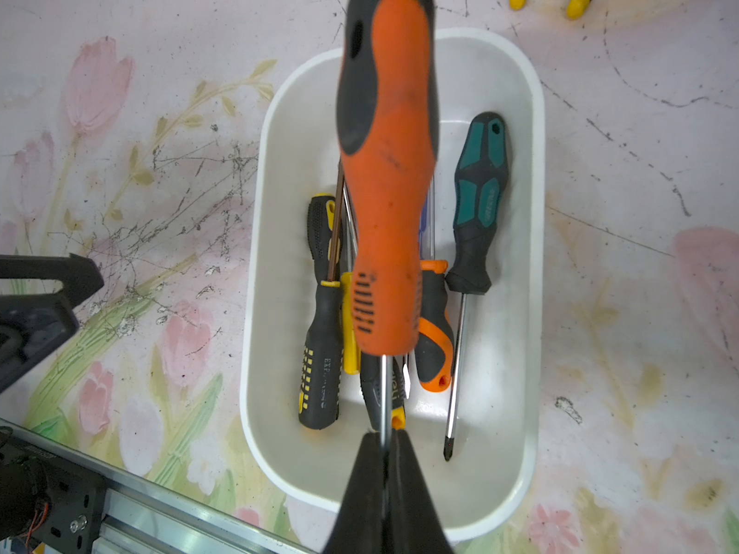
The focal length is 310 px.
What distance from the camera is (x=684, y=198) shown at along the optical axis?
17.9cm

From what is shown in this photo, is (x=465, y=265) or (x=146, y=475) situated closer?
(x=465, y=265)

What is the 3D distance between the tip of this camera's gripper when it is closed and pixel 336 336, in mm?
123

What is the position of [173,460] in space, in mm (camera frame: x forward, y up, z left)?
(295, -157, 179)

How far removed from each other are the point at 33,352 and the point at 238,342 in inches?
6.68

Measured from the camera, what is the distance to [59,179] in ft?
1.245

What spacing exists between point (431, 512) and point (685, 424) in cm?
20.4

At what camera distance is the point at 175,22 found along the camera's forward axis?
0.333 metres

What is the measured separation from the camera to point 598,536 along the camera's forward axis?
0.184 meters

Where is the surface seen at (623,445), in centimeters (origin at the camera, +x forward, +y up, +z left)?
(18.2, -9.4, -15.2)

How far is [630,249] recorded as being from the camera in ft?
0.611

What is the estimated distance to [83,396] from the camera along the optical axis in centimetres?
34.1

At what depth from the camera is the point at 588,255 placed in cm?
19.4

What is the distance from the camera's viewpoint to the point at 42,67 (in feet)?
1.337

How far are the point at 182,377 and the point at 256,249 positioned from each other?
0.582 feet

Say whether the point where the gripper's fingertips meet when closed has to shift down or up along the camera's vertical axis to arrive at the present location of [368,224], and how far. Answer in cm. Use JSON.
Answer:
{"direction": "up", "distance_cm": 6.1}

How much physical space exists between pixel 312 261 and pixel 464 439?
16.1cm

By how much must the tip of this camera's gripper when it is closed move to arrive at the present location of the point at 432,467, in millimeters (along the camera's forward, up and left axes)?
(103, -65, -36)

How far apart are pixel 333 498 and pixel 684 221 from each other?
0.832 feet

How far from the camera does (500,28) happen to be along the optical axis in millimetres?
220

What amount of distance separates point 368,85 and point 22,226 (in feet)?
1.767

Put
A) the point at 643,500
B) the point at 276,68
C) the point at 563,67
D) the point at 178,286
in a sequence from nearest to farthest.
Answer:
1. the point at 643,500
2. the point at 563,67
3. the point at 276,68
4. the point at 178,286

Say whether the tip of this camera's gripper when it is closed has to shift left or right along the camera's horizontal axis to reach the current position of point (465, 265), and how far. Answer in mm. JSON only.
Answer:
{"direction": "right", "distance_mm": 56}

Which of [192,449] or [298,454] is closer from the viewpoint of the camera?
[298,454]

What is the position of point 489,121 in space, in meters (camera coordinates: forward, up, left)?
(0.190, 0.091, -0.075)

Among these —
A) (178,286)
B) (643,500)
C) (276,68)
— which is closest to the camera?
(643,500)

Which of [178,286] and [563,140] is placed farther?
[178,286]
